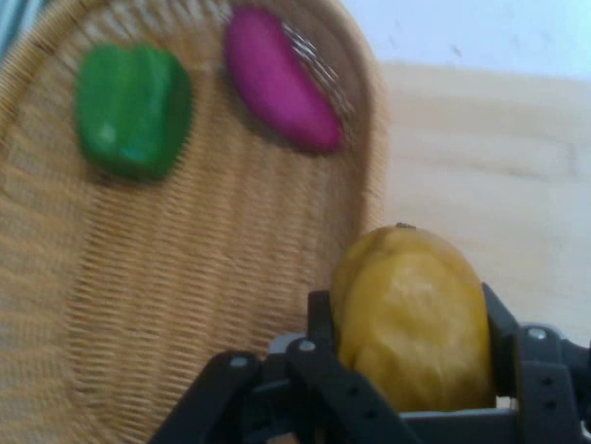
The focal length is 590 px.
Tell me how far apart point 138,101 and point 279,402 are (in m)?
0.286

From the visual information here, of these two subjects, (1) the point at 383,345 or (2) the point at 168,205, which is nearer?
(1) the point at 383,345

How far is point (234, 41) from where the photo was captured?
0.398 metres

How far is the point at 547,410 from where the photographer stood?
10.3 cm

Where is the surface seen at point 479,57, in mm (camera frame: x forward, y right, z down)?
(416, 129, -115)

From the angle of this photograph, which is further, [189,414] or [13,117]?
[13,117]

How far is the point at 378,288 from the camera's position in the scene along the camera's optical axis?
0.153m

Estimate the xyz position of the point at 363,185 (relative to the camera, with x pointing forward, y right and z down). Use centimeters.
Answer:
(32.9, 3.8, -2.0)

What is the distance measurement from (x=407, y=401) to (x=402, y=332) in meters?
0.016

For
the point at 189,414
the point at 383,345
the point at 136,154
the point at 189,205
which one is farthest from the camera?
the point at 189,205

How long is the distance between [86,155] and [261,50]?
13.4 centimetres

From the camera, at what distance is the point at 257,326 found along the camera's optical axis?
381mm

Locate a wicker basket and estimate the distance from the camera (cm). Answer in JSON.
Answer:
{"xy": [176, 308], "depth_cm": 39.5}

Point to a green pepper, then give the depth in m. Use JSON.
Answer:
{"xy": [130, 109], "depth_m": 0.372}

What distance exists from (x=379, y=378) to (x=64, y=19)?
36.0 cm

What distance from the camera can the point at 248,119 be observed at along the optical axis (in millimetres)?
423

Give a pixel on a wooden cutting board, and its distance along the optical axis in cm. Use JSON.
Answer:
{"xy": [495, 163], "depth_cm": 38.6}

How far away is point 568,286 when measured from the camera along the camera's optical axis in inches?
14.13

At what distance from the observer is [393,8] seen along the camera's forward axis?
0.439 m

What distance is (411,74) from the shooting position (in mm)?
413
